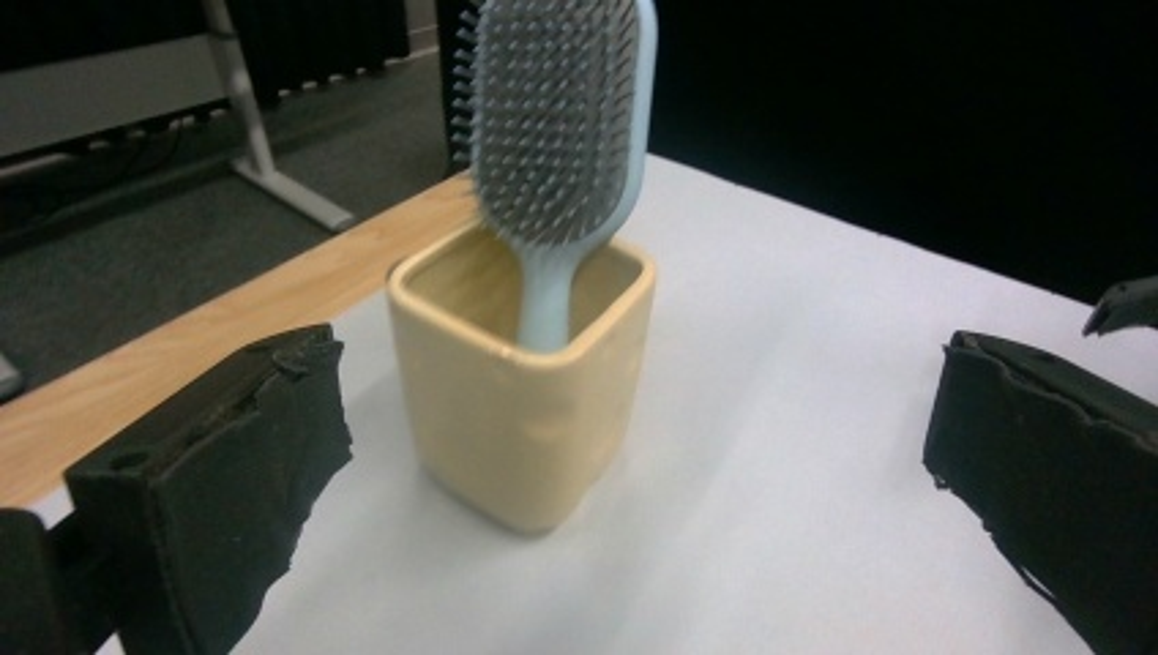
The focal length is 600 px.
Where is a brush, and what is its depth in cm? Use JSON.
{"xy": [561, 124], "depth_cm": 22.1}
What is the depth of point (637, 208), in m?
0.49
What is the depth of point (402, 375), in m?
0.23
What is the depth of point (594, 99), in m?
0.21
